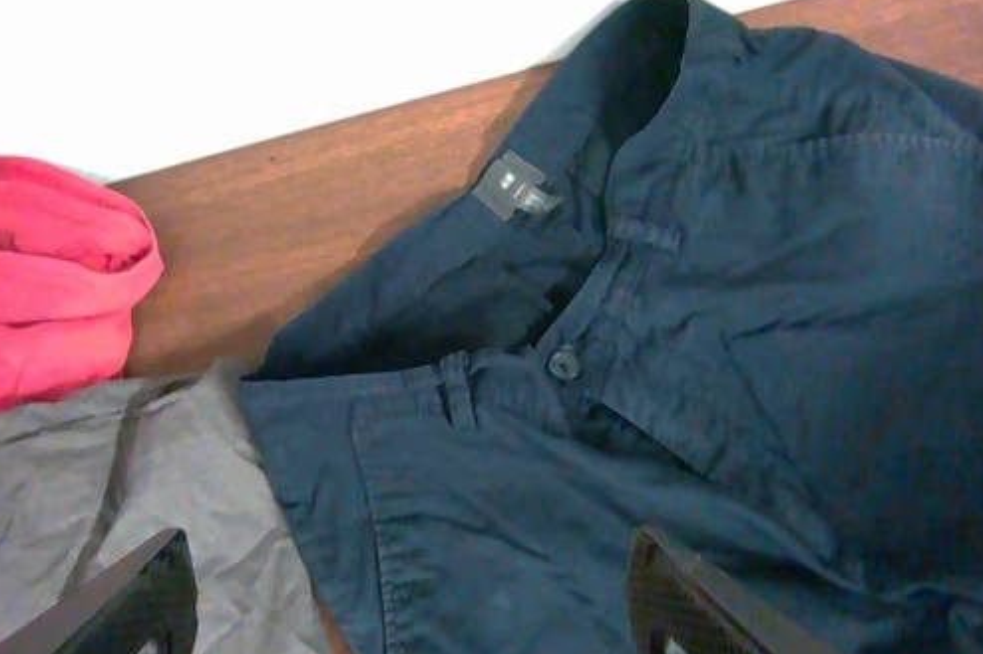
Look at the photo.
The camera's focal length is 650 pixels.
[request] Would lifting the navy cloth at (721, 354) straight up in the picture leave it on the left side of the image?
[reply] no
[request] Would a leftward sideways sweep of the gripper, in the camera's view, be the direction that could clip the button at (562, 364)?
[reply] no
